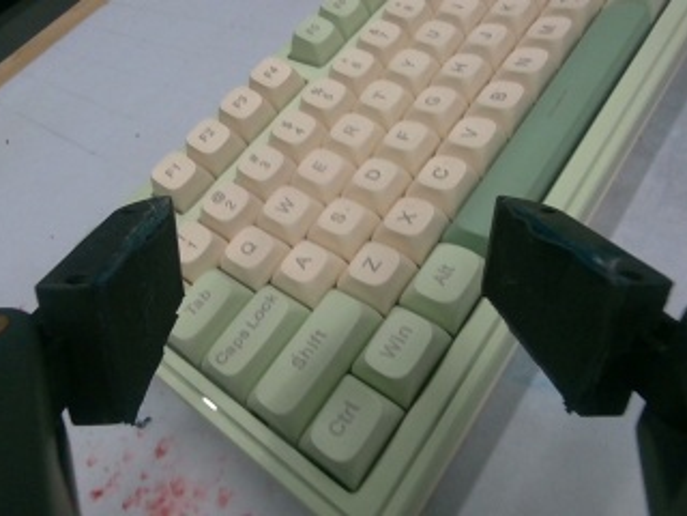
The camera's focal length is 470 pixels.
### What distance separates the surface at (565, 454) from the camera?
12.5 cm

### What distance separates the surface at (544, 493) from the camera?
12.1 cm

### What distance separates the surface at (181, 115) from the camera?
25.1 cm

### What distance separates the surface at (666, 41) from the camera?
16.9 cm

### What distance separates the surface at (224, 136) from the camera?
17.0 cm

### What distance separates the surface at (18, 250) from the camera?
22.0 cm

